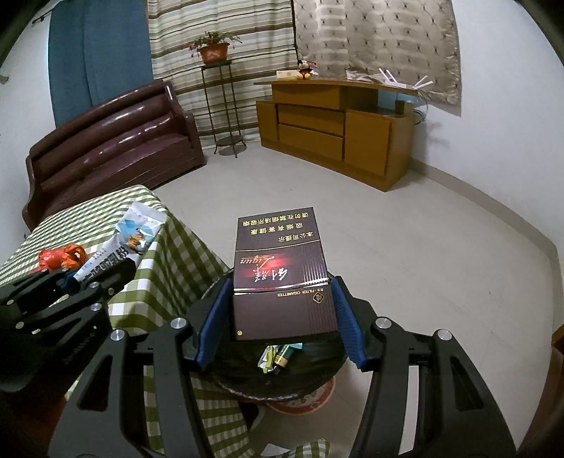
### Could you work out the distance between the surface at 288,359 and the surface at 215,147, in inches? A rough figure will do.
86

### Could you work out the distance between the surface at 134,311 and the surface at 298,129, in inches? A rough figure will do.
65

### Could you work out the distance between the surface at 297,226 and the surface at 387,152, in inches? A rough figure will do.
47

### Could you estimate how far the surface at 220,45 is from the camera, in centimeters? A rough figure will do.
129

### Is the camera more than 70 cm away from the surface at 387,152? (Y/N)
Y

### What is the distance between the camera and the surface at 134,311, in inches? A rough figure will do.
6

